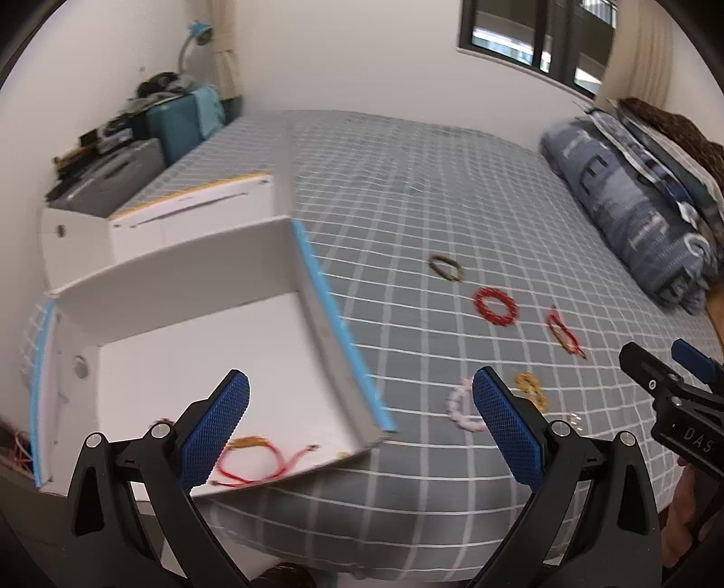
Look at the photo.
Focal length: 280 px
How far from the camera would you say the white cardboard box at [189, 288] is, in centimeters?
28.0 cm.

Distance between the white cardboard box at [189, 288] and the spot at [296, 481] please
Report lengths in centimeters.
23.7 cm.

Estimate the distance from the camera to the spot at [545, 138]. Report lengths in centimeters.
87.1 cm.

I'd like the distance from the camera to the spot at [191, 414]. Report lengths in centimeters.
7.3 cm.

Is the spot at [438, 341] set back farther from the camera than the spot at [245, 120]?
No.

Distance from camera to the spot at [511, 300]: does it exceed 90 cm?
No.

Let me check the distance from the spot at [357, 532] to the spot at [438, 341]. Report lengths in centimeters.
23.9 cm.

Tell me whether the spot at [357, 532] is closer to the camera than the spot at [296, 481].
Yes.

